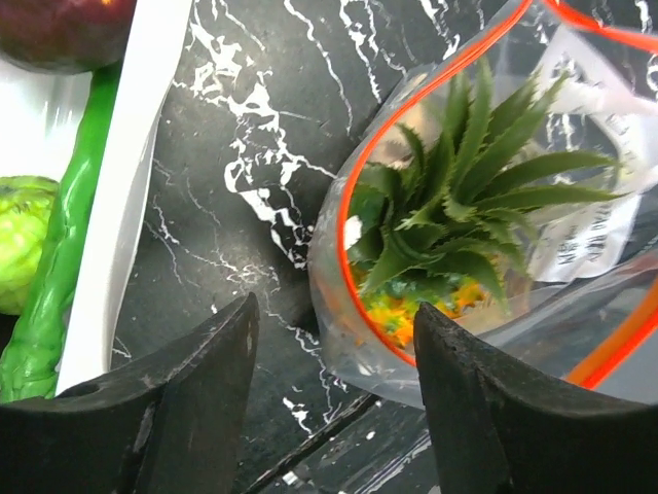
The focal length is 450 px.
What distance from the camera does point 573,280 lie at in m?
0.171

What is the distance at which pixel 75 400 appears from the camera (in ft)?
0.213

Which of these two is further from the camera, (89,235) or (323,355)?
(323,355)

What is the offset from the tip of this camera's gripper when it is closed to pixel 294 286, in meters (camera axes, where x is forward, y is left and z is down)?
(0.185, 0.027, 0.009)

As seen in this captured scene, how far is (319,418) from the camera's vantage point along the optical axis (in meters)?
0.359

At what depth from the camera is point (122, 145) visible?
0.494 ft

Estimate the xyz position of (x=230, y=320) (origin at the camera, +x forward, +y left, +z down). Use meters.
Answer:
(0.118, 0.026, 0.019)

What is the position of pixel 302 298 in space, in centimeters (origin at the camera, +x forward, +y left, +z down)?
(33.9, 2.0, 4.0)

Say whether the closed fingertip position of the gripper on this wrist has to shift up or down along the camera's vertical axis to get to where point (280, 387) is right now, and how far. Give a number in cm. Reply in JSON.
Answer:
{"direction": "down", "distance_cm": 8.8}

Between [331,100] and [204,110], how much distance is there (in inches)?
3.55

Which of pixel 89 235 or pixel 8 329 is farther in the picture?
pixel 8 329

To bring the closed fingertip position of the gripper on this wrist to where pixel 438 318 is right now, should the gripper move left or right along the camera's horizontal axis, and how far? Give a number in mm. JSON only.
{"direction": "right", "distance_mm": 28}

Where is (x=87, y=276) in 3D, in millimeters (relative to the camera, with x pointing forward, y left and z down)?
(154, 83, 10)

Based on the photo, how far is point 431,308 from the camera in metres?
0.129

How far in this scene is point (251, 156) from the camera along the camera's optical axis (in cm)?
30.8

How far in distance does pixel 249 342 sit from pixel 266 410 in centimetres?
22.9

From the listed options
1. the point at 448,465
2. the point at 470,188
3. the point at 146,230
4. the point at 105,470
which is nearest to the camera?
the point at 105,470

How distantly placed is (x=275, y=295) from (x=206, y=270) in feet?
0.175

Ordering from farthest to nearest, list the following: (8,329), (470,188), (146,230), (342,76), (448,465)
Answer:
(342,76) > (146,230) > (8,329) > (470,188) > (448,465)

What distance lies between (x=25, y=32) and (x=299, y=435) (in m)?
0.312

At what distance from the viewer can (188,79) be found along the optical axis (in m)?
0.287

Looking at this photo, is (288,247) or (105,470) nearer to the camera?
(105,470)

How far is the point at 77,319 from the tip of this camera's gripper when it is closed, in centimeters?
8.9

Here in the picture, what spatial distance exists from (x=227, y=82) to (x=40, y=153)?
0.392 feet

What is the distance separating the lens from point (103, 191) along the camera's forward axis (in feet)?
0.496

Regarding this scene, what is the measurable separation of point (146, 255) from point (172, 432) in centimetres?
23.9

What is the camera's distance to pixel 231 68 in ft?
0.967
